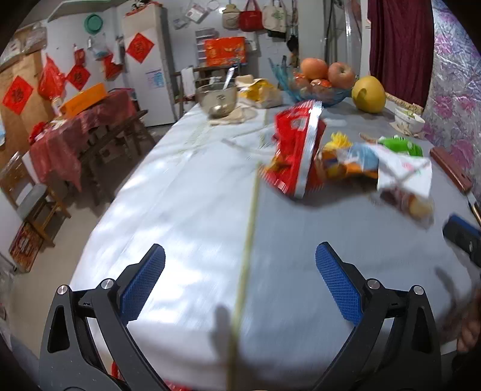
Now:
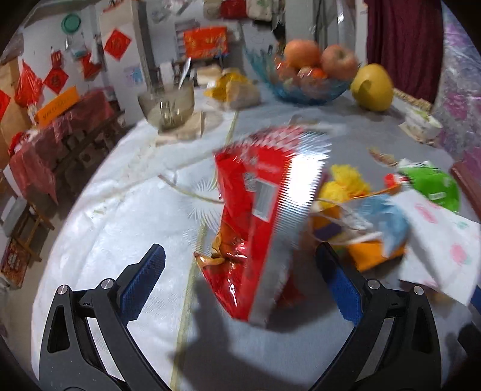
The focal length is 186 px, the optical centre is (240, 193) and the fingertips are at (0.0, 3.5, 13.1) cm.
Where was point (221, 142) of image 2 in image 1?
[260, 125]
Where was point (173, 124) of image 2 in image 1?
[221, 113]
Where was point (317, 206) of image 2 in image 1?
[324, 149]
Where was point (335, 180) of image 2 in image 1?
[333, 140]
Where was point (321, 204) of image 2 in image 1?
[325, 148]
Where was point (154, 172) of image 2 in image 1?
[216, 139]
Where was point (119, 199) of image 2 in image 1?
[191, 152]
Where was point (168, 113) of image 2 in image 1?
[219, 105]
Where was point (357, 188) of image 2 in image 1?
[346, 144]
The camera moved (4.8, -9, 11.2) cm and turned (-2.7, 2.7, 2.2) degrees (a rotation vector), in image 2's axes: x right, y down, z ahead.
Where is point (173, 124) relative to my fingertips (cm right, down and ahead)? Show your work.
Same point in image 1: (221, 113)
Lens distortion: too large to triangulate
Depth ≈ 29.8 cm
Right of the camera ≈ -12.0 cm
Down from the camera ≈ -12.3 cm
From the fingertips = (right, down, depth) - fingertips = (-12.0, -12.3, 29.8) - (0.0, 3.5, 13.1) = (-12.0, -15.8, 16.7) cm
Would closing now pinch that exact spot? no
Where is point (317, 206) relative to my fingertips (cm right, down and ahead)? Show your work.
Same point in image 1: (324, 149)
Lens distortion: too large to triangulate
Depth ≈ 13.7 cm
Right of the camera ≈ 6.1 cm
Down from the camera ≈ 1.1 cm
From the fingertips = (right, down, depth) - fingertips = (6.1, 1.1, 13.7) - (0.0, 3.5, 13.1) = (6.1, -2.4, 0.6) cm
Would closing now pinch that exact spot? no
